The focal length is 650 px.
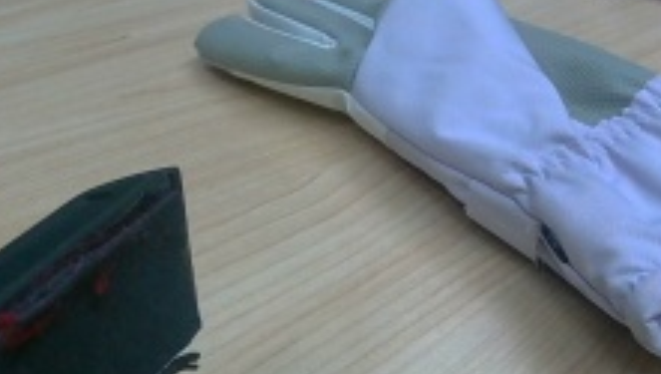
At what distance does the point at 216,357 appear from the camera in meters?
0.164

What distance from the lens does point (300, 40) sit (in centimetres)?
25.5

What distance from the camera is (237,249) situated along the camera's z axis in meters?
0.196

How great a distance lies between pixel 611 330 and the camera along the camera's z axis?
0.519 feet

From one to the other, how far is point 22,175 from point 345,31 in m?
0.124

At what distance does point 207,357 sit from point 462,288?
6.7cm

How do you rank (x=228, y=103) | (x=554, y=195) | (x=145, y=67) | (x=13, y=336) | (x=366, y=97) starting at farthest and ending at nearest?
(x=145, y=67) → (x=228, y=103) → (x=366, y=97) → (x=554, y=195) → (x=13, y=336)

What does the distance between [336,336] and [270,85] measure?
0.398 ft

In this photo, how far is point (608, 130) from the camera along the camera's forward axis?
17.6 centimetres

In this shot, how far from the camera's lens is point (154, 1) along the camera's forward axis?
0.364 metres

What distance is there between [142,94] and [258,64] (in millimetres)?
53

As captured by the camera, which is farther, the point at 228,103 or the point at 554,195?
the point at 228,103

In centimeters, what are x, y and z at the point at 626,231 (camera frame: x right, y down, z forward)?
(6.9, 1.1, 14.2)

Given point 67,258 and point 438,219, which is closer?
point 67,258

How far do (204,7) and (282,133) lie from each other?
13.8cm

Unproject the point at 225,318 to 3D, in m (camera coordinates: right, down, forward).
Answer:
(-0.026, 0.034, 0.174)

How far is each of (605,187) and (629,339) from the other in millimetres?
40

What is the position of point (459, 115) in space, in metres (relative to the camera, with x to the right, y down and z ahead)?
(0.038, -0.021, 0.187)

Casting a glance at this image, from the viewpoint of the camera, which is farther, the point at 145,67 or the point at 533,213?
the point at 145,67

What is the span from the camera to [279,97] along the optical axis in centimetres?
26.9

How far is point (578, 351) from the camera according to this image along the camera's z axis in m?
0.154

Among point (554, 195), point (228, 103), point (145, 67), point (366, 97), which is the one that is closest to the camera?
point (554, 195)

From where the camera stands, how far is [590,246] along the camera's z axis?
144 millimetres
